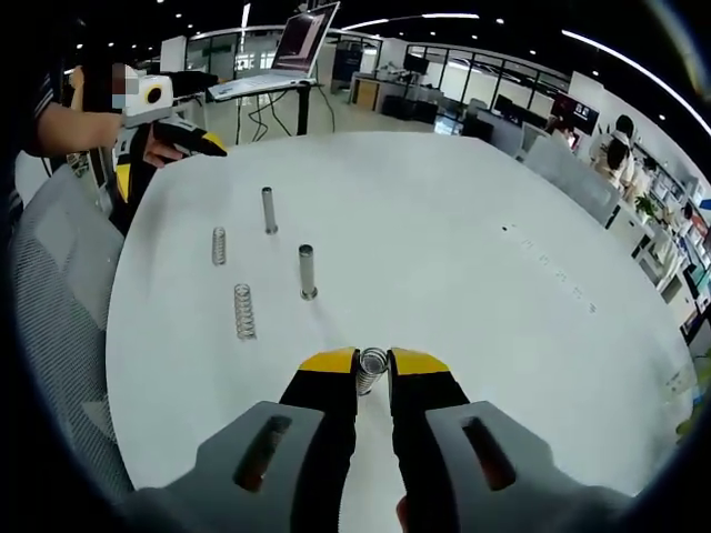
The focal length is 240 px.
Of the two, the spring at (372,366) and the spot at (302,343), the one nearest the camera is the spring at (372,366).
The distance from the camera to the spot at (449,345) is 20.3 cm.
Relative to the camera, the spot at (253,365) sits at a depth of 16.0 cm.
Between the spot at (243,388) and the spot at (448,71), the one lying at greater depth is the spot at (448,71).
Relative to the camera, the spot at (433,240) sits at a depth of 33.0 cm.
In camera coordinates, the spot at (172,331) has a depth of 15.9 cm.
